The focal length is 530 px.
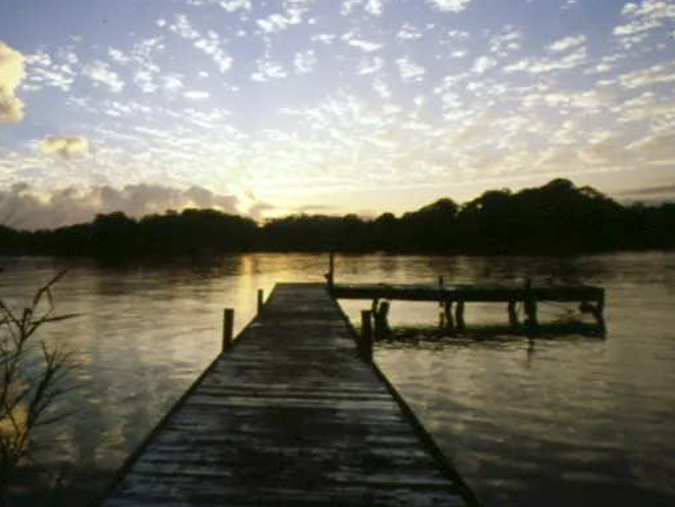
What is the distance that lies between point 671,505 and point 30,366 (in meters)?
17.5

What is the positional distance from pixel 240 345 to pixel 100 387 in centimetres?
656

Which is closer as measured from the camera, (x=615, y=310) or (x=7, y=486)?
(x=7, y=486)

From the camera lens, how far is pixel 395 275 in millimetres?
59444

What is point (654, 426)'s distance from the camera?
12.5 metres

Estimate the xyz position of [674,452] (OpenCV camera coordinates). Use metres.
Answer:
(6.17, 3.67, 10.99)

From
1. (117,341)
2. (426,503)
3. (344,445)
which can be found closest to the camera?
(426,503)

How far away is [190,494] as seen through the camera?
427cm

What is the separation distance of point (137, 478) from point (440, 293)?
68.2ft

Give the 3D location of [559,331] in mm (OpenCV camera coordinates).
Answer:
(9627, 3367, 25088)

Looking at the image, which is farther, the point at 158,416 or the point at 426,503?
the point at 158,416

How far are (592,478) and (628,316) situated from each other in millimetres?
22342

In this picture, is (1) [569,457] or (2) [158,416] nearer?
(1) [569,457]

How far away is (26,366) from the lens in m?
17.1

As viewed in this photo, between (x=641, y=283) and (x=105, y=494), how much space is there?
51.8 m

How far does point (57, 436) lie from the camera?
10.8m

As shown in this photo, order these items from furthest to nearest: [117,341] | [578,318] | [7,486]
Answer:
[578,318] > [117,341] > [7,486]

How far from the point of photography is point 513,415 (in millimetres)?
12861

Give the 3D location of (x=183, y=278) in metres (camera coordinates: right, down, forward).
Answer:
(-19.02, 3.04, 62.87)

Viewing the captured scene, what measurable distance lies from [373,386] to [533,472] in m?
3.65

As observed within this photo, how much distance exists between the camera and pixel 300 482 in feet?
15.2

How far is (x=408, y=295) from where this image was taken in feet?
80.9

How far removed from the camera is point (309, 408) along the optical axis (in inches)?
270
